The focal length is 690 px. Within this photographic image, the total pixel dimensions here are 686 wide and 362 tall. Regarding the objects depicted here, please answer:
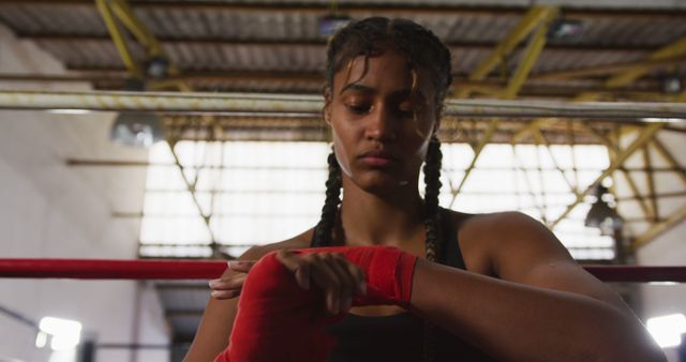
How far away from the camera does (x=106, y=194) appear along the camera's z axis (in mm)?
10398

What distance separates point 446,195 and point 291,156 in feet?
8.80

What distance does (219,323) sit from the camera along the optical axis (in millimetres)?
1189

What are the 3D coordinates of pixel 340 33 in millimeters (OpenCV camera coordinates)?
(-5, -276, 1291)

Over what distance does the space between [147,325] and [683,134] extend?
30.9 feet

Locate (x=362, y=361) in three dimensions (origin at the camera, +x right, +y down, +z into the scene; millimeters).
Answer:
(32, 291, 1109)

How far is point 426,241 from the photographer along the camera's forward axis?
1.25 meters

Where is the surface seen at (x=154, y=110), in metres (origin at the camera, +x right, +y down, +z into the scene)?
(-0.39, -0.14, 1.41)

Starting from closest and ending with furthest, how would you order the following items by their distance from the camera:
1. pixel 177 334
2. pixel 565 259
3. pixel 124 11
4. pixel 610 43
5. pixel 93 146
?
1. pixel 565 259
2. pixel 124 11
3. pixel 610 43
4. pixel 93 146
5. pixel 177 334

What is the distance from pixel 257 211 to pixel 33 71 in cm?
447

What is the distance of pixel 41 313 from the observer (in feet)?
26.8

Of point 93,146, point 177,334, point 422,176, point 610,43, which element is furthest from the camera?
point 177,334

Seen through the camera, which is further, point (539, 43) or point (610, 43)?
point (610, 43)

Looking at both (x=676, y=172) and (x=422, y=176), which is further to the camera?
(x=676, y=172)

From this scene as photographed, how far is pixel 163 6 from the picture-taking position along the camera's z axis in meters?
6.76

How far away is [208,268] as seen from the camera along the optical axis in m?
1.31

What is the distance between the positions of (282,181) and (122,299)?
3204mm

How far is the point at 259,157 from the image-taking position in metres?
11.5

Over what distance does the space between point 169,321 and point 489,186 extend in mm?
6646

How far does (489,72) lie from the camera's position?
8.23 meters

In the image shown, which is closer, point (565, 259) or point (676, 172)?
point (565, 259)

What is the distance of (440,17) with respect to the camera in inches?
280

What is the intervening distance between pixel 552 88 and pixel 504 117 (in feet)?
25.5
